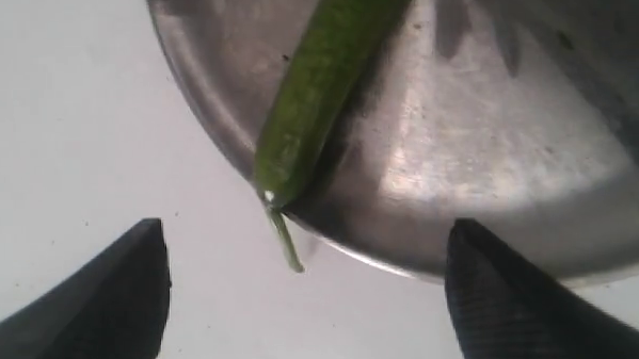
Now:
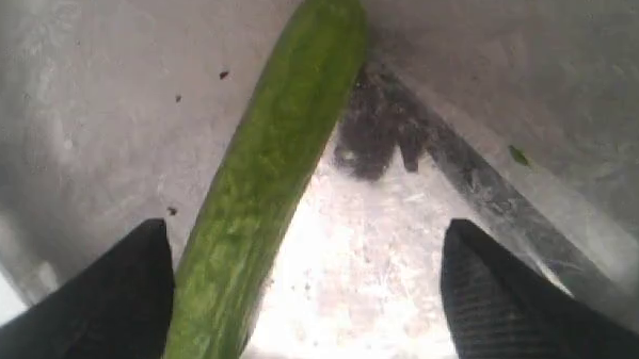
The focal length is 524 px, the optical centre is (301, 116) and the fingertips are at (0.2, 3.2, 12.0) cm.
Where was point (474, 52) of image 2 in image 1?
out of view
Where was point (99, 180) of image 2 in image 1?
[238, 28]
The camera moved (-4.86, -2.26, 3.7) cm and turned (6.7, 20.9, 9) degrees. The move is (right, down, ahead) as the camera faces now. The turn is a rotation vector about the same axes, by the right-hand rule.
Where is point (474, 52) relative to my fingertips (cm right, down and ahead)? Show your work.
Match in image 1: out of view, so can't triangulate
Depth by eye ≈ 15.3 cm
Right of the camera = (x - centre x) × depth / focal length = (474 - 301) × 15.3 / 524 = 5.1 cm
Down from the camera = (y - centre y) × depth / focal length = (52 - 116) × 15.3 / 524 = -1.9 cm
From the fingertips = (right, down, depth) - fingertips = (5.1, -1.9, 15.3) - (0.2, 3.2, 12.0) = (4.9, -5.1, 3.3) cm
Would closing now pinch that exact spot? no
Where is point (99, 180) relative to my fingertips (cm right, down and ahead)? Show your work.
Match in image 1: (238, 28)
Lens distortion: small
With the camera's turn undone = (238, 28) rotated by (-6.7, -20.9, -9) degrees = (18, 112)
Disparity in x = 18 - 99 = -81 px
Pixels from centre = 18 - 301 = -283 px
Depth = (focal length × move right - pixels from centre × move ahead) / disparity = (524 × (-4.86) - (-283) × 3.7) / (-81) = (-2546.64 - (-1047.1)) / (-81) = -1499.54 / (-81) = 18.5 cm
Right of the camera = (x - centre x) × depth / focal length = (99 - 301) × 18.5 / 524 = -7.1 cm
Down from the camera = (y - centre y) × depth / focal length = (180 - 116) × 18.5 / 524 = 2.3 cm
From the fingertips = (right, down, depth) - fingertips = (-7.1, 2.3, 18.5) - (0.2, 3.2, 12.0) = (-7.3, -0.9, 6.5) cm
Would closing now pinch that exact spot? no
